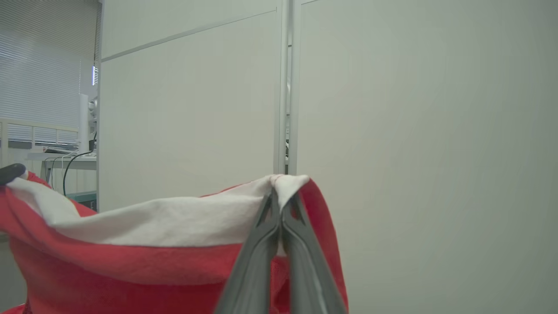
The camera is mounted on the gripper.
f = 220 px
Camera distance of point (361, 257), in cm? 59.2 cm
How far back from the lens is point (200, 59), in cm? 81.4 cm
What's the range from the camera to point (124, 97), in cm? 98.5 cm
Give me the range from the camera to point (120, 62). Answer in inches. 39.4 in
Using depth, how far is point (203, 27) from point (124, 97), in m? 0.514 m
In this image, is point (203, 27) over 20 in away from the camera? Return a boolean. True
